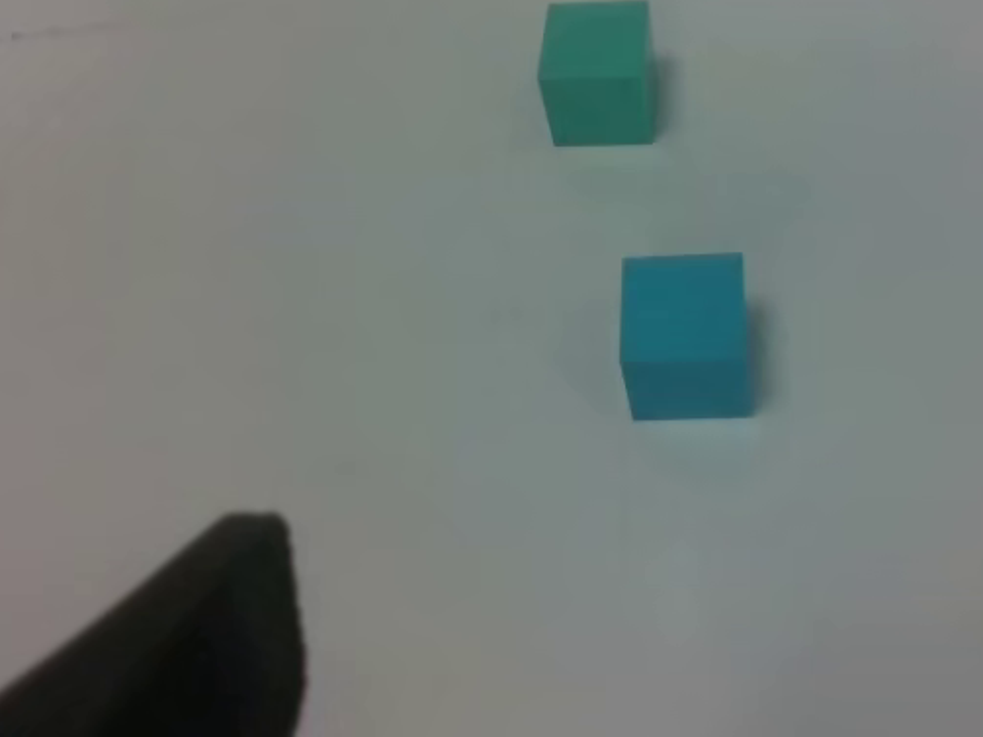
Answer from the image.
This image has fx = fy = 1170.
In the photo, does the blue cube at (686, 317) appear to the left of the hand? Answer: No.
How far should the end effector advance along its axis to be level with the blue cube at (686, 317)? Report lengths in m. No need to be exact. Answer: 0.22 m.
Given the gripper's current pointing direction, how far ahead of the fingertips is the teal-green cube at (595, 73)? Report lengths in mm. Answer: 320 mm.
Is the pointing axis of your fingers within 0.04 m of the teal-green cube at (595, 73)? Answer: Yes.
